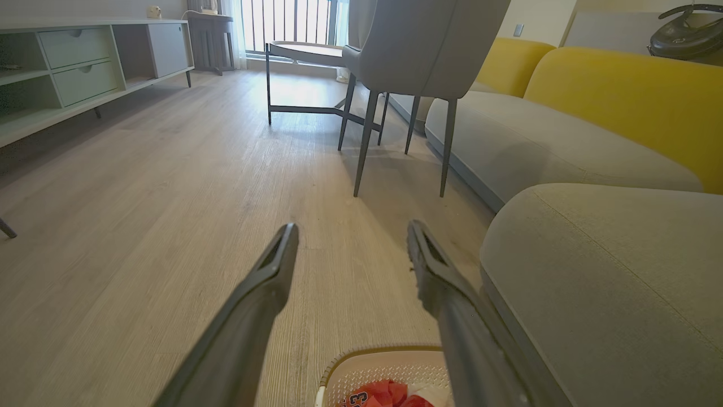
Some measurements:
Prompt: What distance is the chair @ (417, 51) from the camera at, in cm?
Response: around 86.6 cm

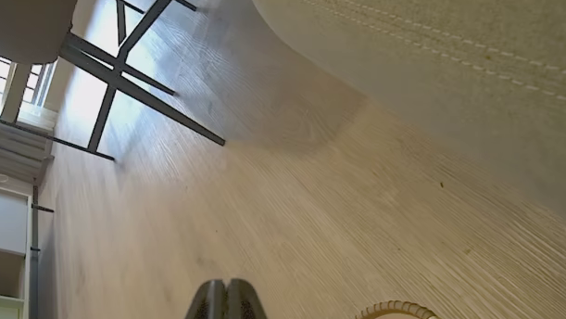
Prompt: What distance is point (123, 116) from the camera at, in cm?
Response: around 198.1 cm

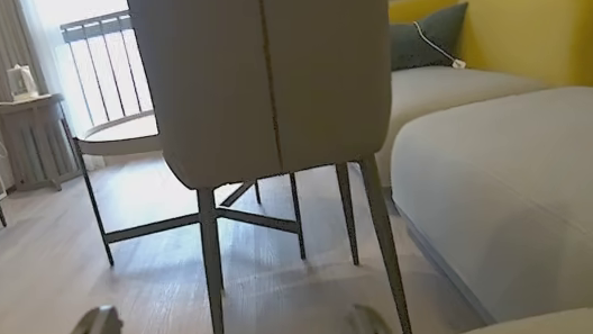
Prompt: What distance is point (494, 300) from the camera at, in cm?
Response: around 97.6 cm

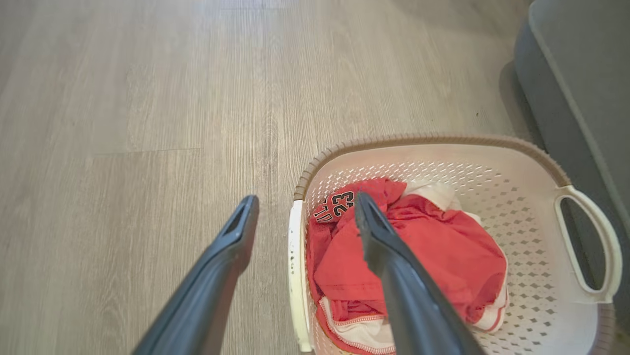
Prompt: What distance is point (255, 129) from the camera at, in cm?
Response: around 41.3 cm

